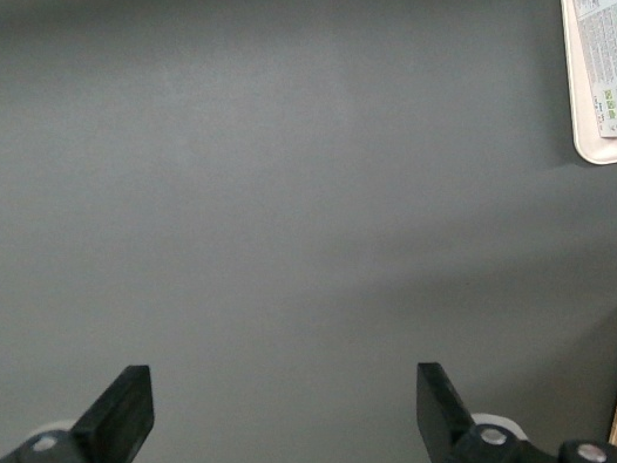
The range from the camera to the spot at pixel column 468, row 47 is 0.513 meters.
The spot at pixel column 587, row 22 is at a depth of 0.476 meters.
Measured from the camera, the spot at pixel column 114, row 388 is 0.125 meters away.
